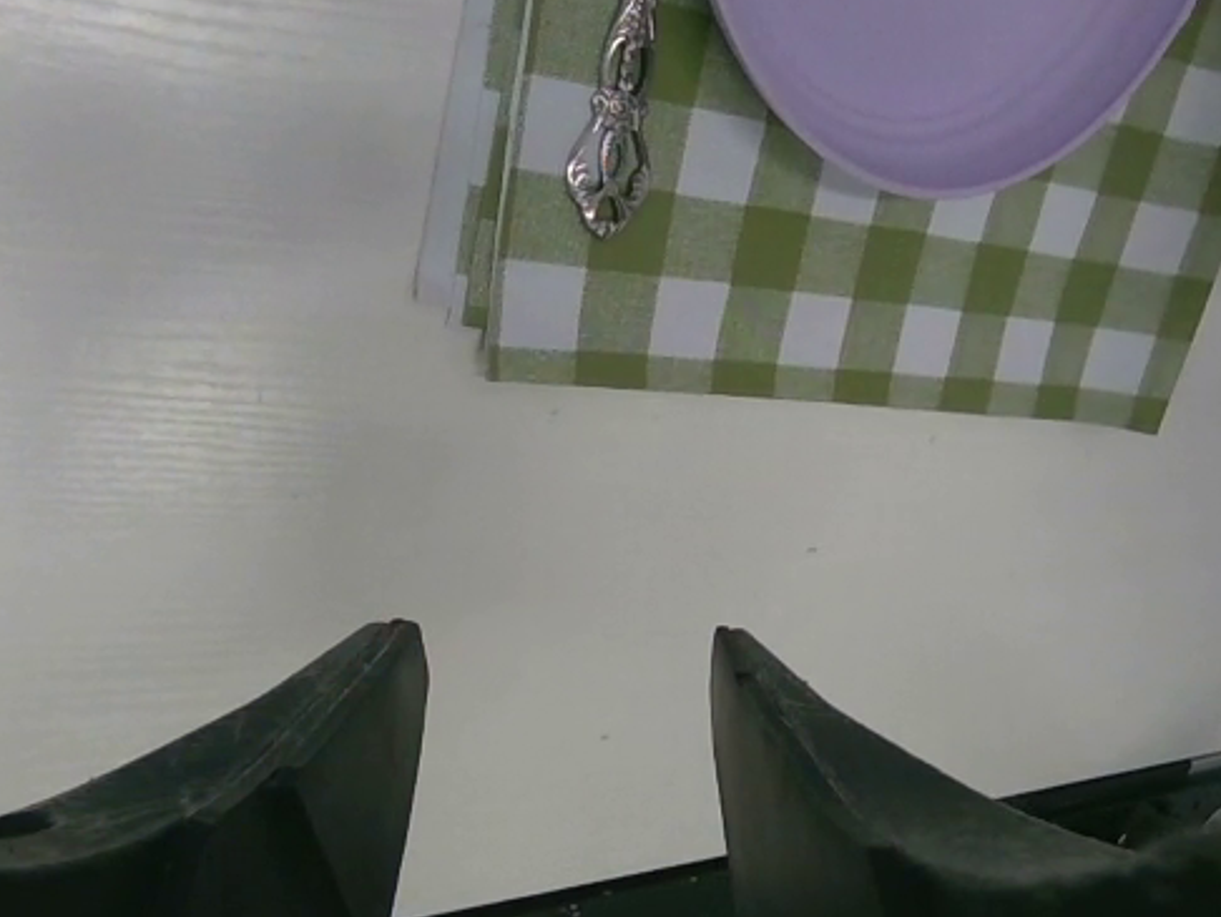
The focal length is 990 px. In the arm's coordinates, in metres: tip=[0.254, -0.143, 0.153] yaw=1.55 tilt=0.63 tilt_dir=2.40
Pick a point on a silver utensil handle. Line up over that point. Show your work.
Silver utensil handle: pixel (609, 169)
Going straight down, the gripper lands at: (353, 387)
Gap right in the image: about 0.076 m
Gap up in the image: about 0.055 m
Image right, in the arm's axes = (cos(yaw), sin(yaw)) = (cos(1.55), sin(1.55)) = (0.021, 1.000)
Image up, in the arm's axes = (-sin(yaw), cos(yaw)) = (-1.000, 0.021)
Move = gap right * image right + gap up * image up = 0.076 * (0.021, 1.000) + 0.055 * (-1.000, 0.021) = (-0.053, 0.077) m
New position = tip + move = (0.254, -0.143) + (-0.053, 0.077) = (0.201, -0.066) m
Length of the move = sqrt((-0.053)^2 + 0.077^2) = 0.093 m
Already lined up (within 0.02 m)? 0.093 >= 0.02, so no
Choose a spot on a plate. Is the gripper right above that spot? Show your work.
Plate: pixel (943, 56)
Going straight down, the gripper lands at: (353, 387)
Gap right in the image: about 0.188 m
Gap up in the image: about 0.085 m
Image right, in the arm's axes = (cos(yaw), sin(yaw)) = (cos(1.55), sin(1.55)) = (0.021, 1.000)
Image up, in the arm's axes = (-sin(yaw), cos(yaw)) = (-1.000, 0.021)
Move = gap right * image right + gap up * image up = 0.188 * (0.021, 1.000) + 0.085 * (-1.000, 0.021) = (-0.081, 0.190) m
New position = tip + move = (0.254, -0.143) + (-0.081, 0.190) = (0.173, 0.047) m
Length of the move = sqrt((-0.081)^2 + 0.190^2) = 0.207 m
Lined up (within 0.02 m)? 0.207 >= 0.02, so no
